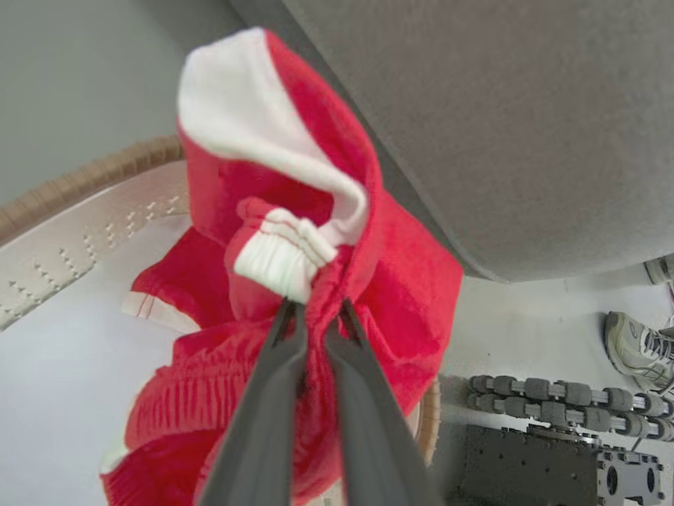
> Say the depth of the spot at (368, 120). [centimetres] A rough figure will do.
Close to 27 cm.
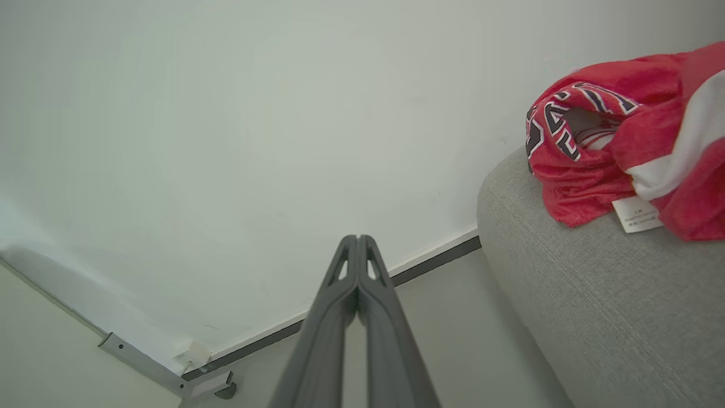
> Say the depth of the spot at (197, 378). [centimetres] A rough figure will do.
Close to 98 cm.
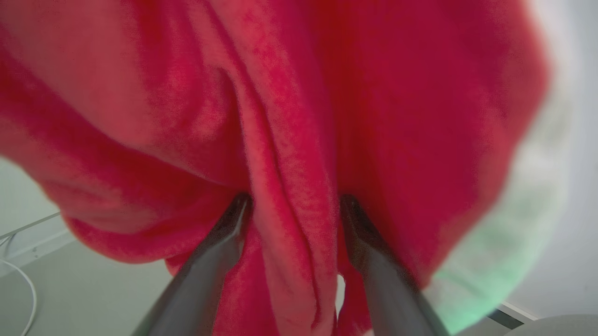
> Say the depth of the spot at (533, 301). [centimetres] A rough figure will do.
Close to 50 cm.
